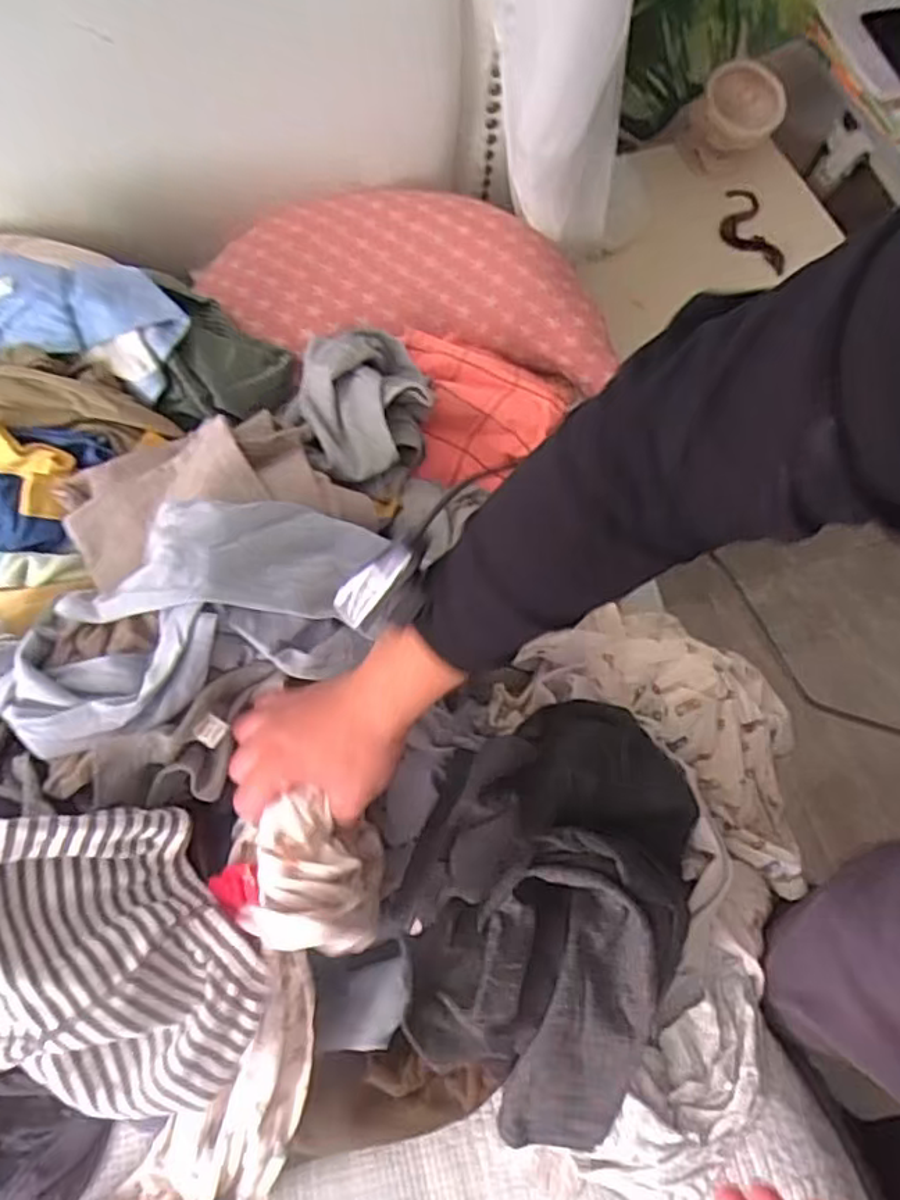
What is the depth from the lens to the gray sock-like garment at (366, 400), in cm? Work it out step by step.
Edge pixels: (357, 330), (357, 487)
Physical span across the view: about 15.6 cm
Span in pixels = 487 - 330 = 157 px
Focal length: about 800 px
Distance from the camera = focal length * physical span / span in pixels = 800 * 15.6 / 157 = 79.5 cm
